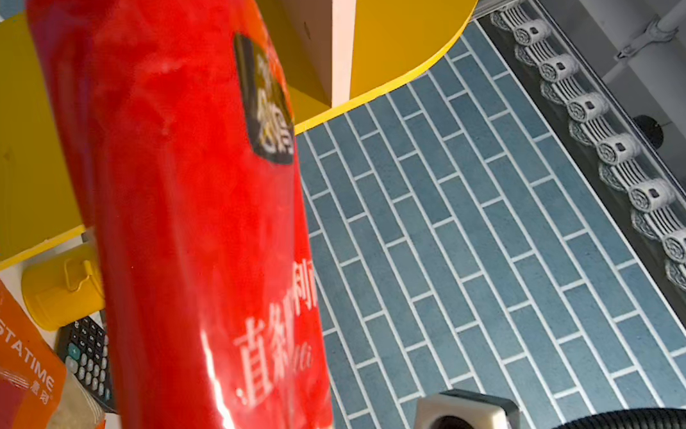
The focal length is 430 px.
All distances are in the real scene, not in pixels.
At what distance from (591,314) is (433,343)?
0.229 meters

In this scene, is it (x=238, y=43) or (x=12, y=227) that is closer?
(x=238, y=43)

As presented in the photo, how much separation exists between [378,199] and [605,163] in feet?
1.153

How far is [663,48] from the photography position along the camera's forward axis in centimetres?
229.3

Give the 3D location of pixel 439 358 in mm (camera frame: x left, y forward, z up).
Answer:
(-138, 749, -212)

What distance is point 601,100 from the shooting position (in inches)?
34.13

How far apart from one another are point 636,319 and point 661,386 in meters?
0.087

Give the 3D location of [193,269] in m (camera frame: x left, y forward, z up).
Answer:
(0.021, 0.058, -0.007)

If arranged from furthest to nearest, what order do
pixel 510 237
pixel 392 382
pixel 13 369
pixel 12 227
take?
pixel 510 237 → pixel 392 382 → pixel 13 369 → pixel 12 227

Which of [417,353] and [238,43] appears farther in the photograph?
[417,353]

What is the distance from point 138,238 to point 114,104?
18 millimetres

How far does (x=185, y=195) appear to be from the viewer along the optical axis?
0.191ft

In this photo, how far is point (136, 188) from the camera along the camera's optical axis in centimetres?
5.5

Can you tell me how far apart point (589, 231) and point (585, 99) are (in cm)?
21.4

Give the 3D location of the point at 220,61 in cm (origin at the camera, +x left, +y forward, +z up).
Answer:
(2.0, 6.7, 2.3)

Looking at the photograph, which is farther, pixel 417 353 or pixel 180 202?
pixel 417 353

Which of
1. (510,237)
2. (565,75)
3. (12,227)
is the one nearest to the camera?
(12,227)

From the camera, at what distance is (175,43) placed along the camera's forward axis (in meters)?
0.060

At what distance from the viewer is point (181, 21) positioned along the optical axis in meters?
0.061

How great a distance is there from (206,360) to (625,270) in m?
0.852

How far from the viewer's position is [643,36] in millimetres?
2300

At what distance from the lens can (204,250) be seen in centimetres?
6.0

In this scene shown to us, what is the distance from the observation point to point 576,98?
0.869 m
